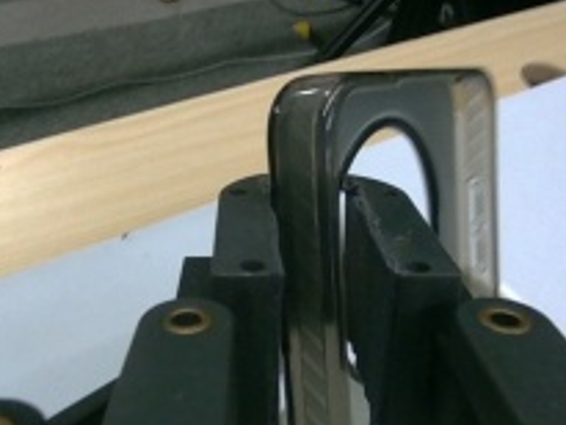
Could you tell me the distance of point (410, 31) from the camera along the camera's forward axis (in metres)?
1.543

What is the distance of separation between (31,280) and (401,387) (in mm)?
200

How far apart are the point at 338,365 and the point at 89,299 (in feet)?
0.559

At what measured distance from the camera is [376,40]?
1638 mm

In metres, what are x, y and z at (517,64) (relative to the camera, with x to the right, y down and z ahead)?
(0.181, -0.115, 0.464)

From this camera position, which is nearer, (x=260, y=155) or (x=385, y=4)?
(x=260, y=155)

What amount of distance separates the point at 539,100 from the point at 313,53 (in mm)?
1248

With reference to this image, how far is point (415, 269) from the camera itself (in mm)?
80

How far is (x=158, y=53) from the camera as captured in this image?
1.484 meters

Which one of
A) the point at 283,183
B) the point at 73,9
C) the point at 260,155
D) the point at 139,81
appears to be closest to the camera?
the point at 283,183

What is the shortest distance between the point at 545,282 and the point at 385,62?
0.212 metres

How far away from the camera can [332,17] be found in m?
1.728

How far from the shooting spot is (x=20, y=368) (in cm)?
21.8

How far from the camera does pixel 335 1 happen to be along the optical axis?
1795mm

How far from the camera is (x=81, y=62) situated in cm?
141.1

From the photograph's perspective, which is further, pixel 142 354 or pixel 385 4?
pixel 385 4

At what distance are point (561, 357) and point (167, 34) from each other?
5.221 ft

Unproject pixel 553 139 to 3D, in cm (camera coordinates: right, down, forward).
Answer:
(16.6, -4.5, 37.3)

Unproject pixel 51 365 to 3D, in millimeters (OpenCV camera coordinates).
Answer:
(-86, 56, 220)

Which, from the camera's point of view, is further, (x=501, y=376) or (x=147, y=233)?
(x=147, y=233)

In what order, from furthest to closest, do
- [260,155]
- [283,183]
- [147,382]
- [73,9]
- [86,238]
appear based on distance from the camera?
[73,9] > [260,155] > [86,238] > [283,183] > [147,382]

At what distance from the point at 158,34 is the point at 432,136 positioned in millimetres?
1539

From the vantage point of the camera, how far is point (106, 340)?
0.230m
